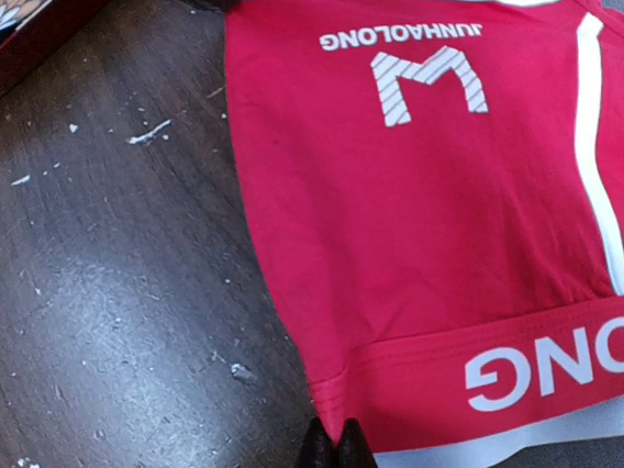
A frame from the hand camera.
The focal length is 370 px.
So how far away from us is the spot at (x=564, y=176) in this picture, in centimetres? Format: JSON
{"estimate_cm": 11}
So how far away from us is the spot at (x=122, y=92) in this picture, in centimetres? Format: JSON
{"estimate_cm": 12}
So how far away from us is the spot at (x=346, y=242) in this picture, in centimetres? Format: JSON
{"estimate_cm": 10}
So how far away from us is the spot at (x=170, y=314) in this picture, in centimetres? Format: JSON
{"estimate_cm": 10}
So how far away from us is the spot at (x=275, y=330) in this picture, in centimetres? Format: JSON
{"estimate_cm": 10}
